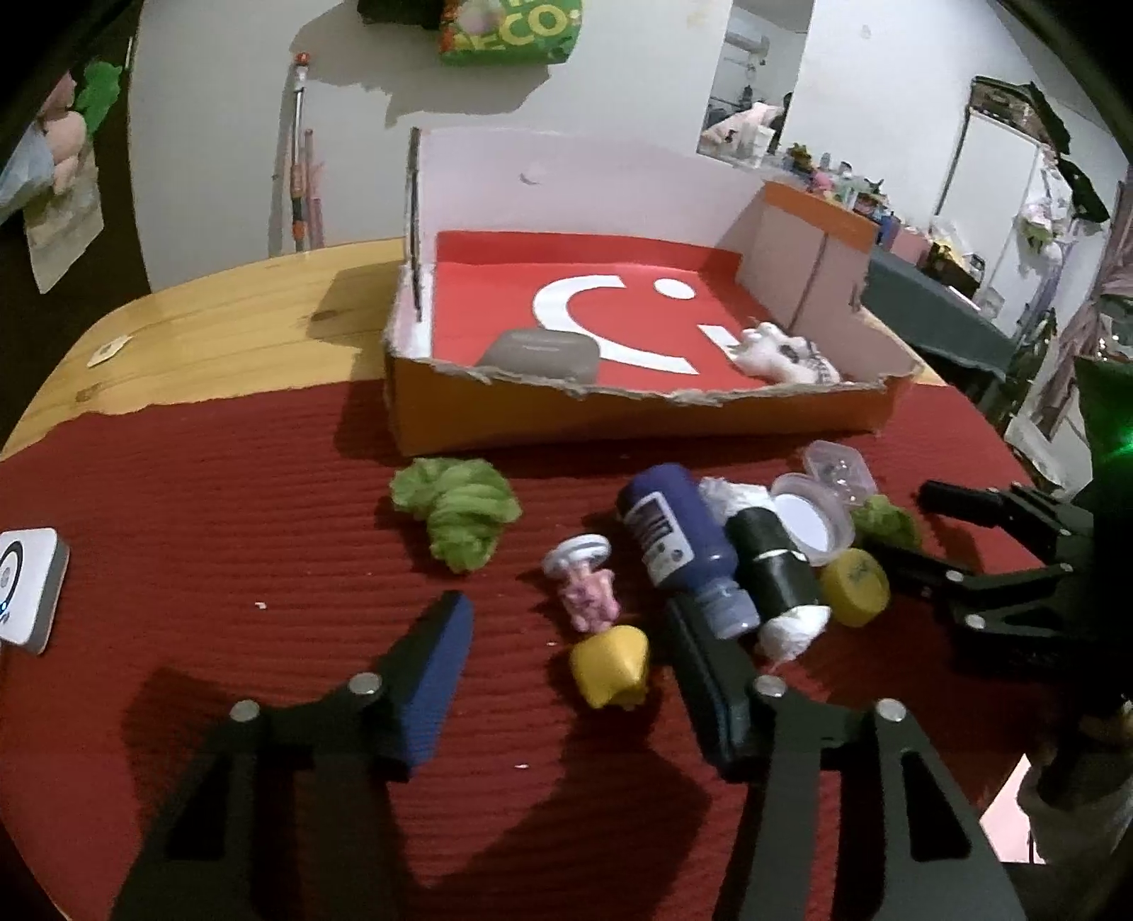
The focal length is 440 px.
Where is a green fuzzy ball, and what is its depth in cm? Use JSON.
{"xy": [457, 511], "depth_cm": 11.8}
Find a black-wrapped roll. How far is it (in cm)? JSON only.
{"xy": [769, 567], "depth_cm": 12.1}
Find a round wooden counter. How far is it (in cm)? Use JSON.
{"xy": [213, 312], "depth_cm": 23.7}
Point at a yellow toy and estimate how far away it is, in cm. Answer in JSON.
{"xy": [611, 667], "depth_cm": 10.2}
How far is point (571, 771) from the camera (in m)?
0.097
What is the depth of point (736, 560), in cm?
12.3
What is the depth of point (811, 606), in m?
0.116
